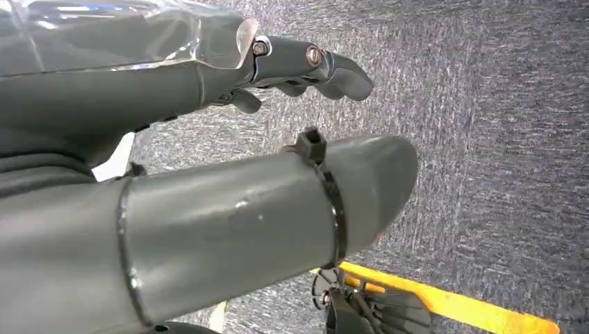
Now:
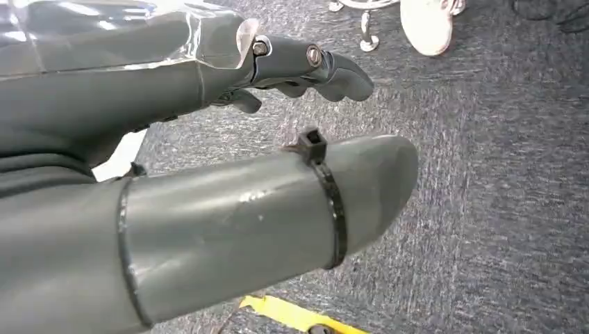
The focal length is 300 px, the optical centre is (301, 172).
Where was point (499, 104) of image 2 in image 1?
[508, 32]
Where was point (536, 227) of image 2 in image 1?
[542, 159]
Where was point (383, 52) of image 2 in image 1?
out of view
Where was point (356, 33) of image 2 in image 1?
out of view
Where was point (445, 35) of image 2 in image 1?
out of view
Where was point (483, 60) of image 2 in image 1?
out of view
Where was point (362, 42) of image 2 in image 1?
out of view
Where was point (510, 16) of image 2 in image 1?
out of view
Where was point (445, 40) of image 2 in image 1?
out of view
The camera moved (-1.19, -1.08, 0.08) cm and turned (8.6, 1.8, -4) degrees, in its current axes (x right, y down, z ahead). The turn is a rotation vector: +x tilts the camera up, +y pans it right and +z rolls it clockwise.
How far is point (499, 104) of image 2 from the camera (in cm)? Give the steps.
In image 1: (508, 32)
Lens distortion: small
Corrected for the turn = (508, 32) rotated by (-8.6, -1.8, 4) degrees = (491, 99)
Disparity in x = 491 - 499 = -8 px, too small to triangulate
Estimated depth: about 51.2 cm
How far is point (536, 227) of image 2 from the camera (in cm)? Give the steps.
In image 1: (542, 159)
Lens distortion: small
Corrected for the turn = (542, 159) rotated by (-8.6, -1.8, 4) degrees = (528, 220)
Disparity in x = 528 - 536 = -8 px, too small to triangulate
Estimated depth: about 43.4 cm
